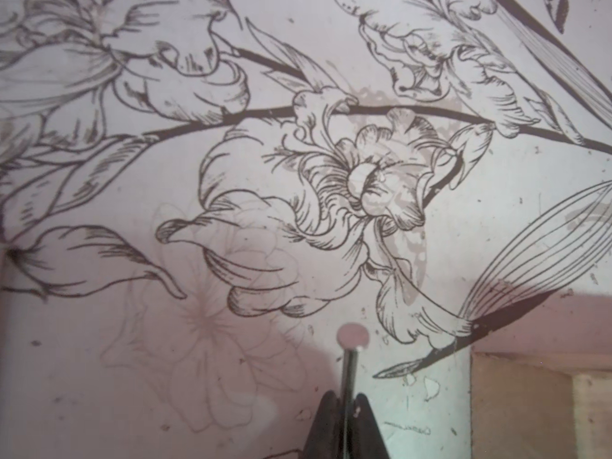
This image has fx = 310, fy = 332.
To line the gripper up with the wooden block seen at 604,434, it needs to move 7 centimeters right.
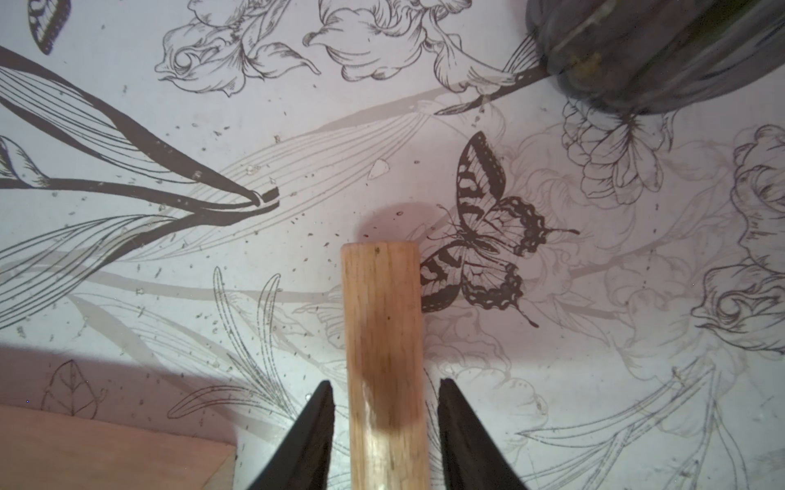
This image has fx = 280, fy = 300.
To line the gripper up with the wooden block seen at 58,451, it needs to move 14 centimeters left.
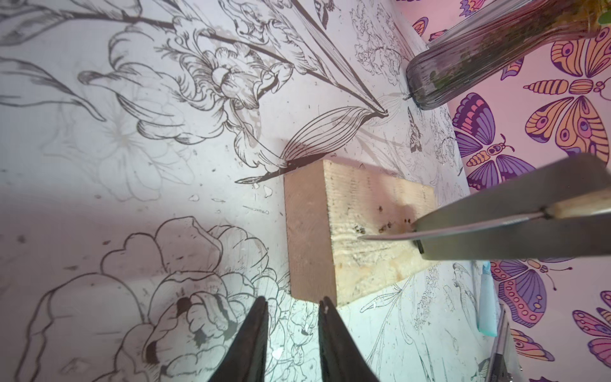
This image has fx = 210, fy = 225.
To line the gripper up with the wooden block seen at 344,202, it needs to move 3 centimeters right.
